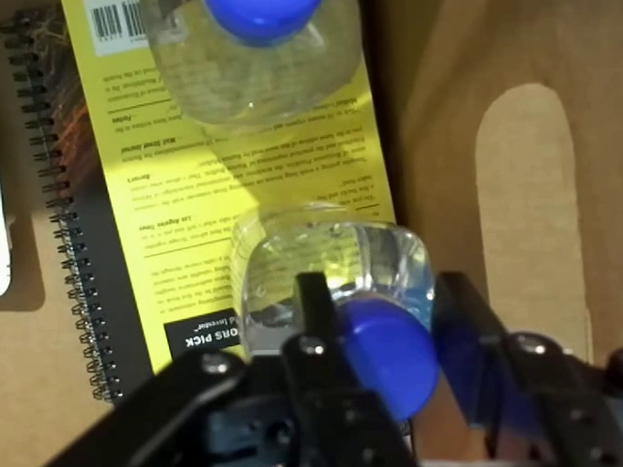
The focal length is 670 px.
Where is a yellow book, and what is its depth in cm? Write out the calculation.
Pixel: (186, 178)
Edge pixels: (104, 181), (376, 129)
Size in the image = √((376 − 104)² + (181 − 129)²) = 277 px
Physical size ≈ 13.7 cm
Distance = focal length × physical size / size in the image = 670 × 13.7 / 277 = 33.1 cm
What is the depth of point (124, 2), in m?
0.327
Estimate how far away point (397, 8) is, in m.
0.297
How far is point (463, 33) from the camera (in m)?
0.228
